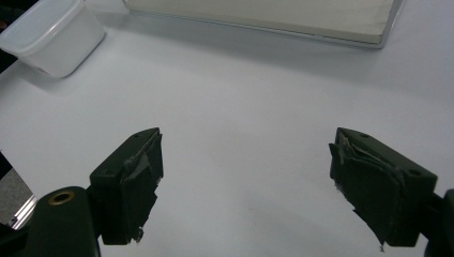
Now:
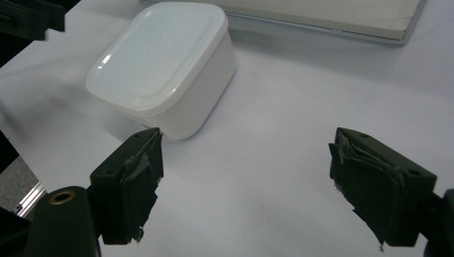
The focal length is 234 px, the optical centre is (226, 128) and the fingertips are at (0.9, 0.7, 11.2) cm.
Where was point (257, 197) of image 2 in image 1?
[252, 198]
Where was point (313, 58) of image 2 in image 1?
[295, 62]
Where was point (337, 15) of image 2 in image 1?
[317, 21]
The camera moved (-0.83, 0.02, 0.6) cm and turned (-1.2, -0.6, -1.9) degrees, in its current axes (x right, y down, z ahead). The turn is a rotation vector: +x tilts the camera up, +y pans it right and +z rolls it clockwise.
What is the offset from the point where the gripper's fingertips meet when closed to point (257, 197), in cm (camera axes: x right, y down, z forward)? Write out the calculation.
Same point in image 1: (252, 198)
Lens distortion: small
With the camera's turn undone = (252, 198) rotated by (1.2, 0.6, 1.9) degrees = (252, 194)
Parallax in x = 252 - 257 = -5 px, too small to triangulate
Estimated depth ~ 18.1 cm
Right of the camera = (x - centre x) * depth / focal length = (257 - 226) * 18.1 / 234 = 2.4 cm
Down from the camera = (y - centre y) * depth / focal length = (197 - 128) * 18.1 / 234 = 5.3 cm
From the fingertips = (right, down, depth) - fingertips = (2.4, 5.3, 18.1) - (0.9, 0.7, 11.2) = (1.5, 4.6, 6.9) cm
Is that point where the fingertips would close? no
